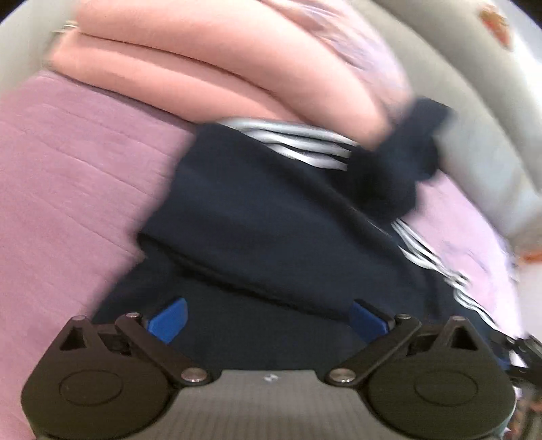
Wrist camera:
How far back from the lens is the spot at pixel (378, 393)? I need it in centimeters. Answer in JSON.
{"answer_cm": 5.1}
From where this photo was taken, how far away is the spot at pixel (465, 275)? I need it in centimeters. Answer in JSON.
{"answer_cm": 49.7}
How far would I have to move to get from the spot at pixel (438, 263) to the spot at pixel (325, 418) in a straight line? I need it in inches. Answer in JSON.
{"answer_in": 20.5}
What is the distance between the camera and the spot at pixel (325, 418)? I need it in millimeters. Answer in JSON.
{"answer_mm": 46}
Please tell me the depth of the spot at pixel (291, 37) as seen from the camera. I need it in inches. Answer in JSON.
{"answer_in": 10.1}
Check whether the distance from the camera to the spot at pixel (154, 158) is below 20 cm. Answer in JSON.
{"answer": false}
